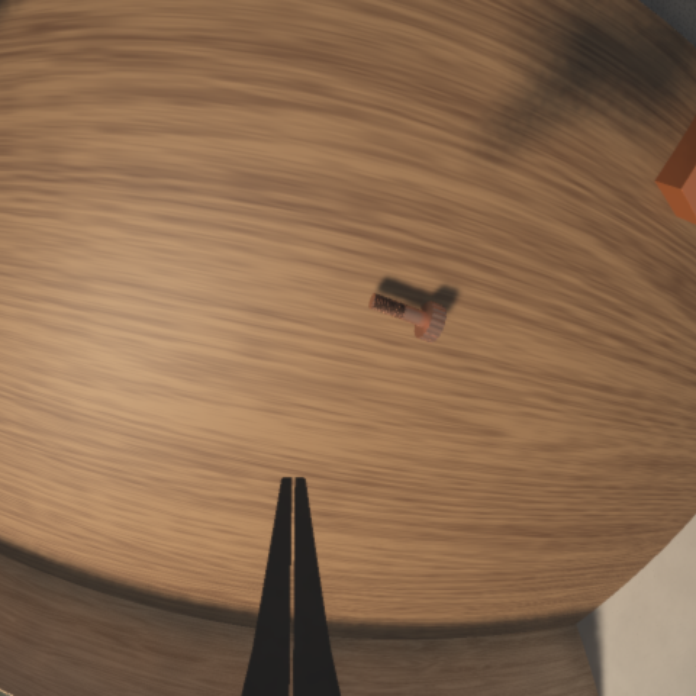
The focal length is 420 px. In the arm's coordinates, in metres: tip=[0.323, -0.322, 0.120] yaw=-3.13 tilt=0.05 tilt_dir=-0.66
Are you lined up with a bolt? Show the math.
Bolt: at (424, 319)
Spot straight below the gripper: (307, 279)
Gap right in the picture ≈ 0.084 m
Gap up in the picture ≈ -0.020 m
Picture right, in the arm's axes = (cos(yaw), sin(yaw)) = (cos(-3.13), sin(-3.13)) = (-1.000, -0.012)
Picture up, in the arm's axes = (-sin(yaw), cos(yaw)) = (0.012, -1.000)
Move = gap right × picture right + gap up × picture up = 0.084 × (-1.000, -0.012) + (-0.020) × (0.012, -1.000) = (-0.084, 0.019) m
Goal = tip + move = (0.323, -0.322) + (-0.084, 0.019) = (0.239, -0.303) m
Length of the move = √((-0.084)² + 0.019²) = 0.086 m
Lined up (within 0.02 m)? 0.086 ≥ 0.02, so no
